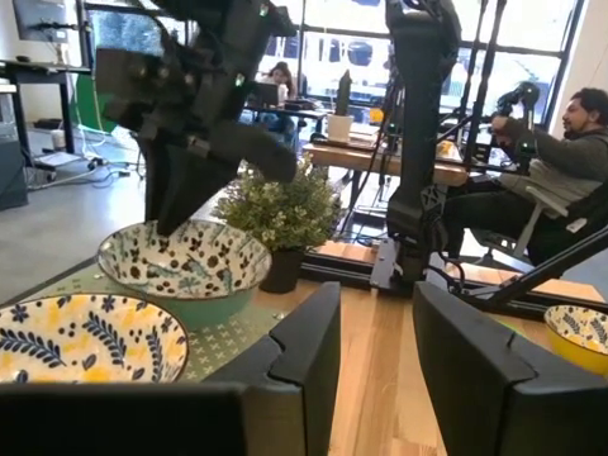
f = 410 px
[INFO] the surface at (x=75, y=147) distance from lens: 178.3in
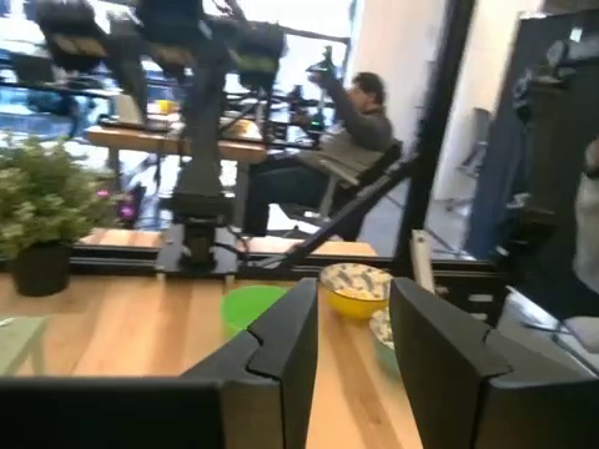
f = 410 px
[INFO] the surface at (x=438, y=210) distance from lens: 155.9in
